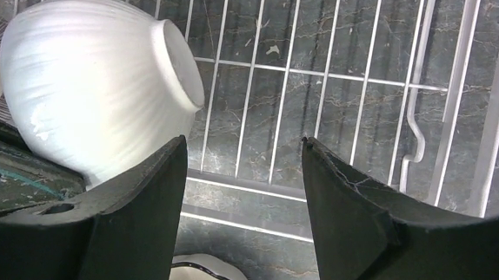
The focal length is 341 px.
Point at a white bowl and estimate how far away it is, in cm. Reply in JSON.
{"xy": [91, 101], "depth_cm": 14.8}
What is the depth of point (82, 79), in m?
0.147
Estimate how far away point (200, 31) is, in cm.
29.7
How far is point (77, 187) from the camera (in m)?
0.150
